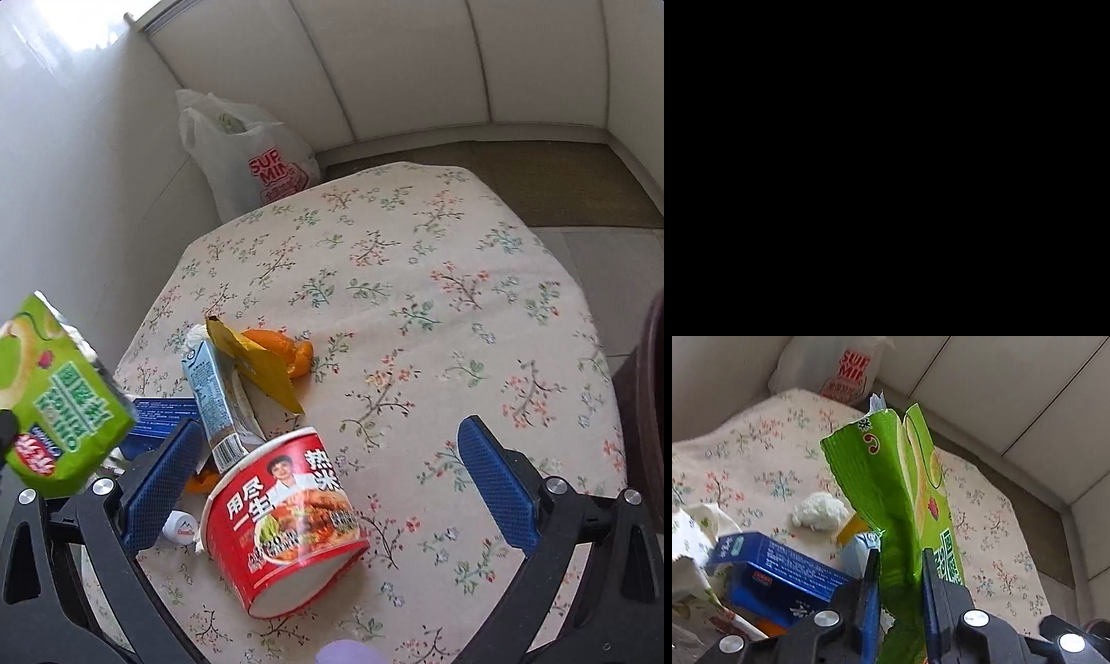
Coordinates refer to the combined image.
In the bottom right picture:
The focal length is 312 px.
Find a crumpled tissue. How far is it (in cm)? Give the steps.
Pixel: (819, 511)
Opposite edges: (817, 531), (829, 492)
Apparent size = √((829 - 817)² + (531 - 492)²) = 41 px
True size ≈ 4.7 cm
Distance from the camera = focal length · true size / apparent size = 312 · 4.7 / 41 = 35.8 cm
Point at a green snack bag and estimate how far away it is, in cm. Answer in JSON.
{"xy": [898, 493], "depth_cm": 9.9}
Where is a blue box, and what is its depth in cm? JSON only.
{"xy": [776, 568], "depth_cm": 22.3}
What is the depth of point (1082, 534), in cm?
104.7
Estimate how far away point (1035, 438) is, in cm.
104.3
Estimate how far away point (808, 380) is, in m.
0.79
